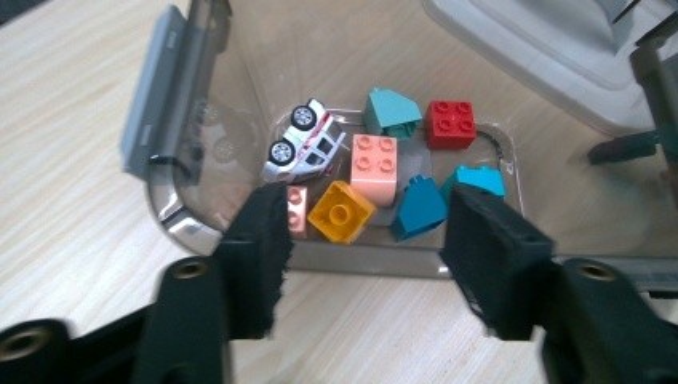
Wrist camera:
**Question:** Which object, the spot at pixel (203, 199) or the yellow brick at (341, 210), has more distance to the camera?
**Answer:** The yellow brick at (341, 210).

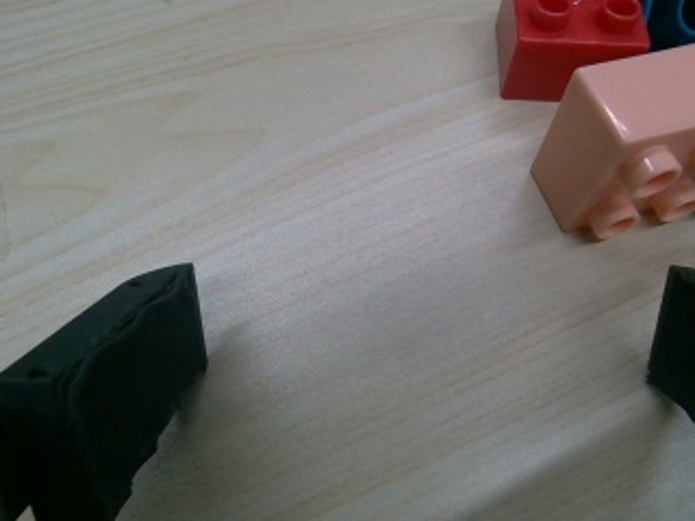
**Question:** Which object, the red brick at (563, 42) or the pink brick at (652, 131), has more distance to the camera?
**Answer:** The red brick.

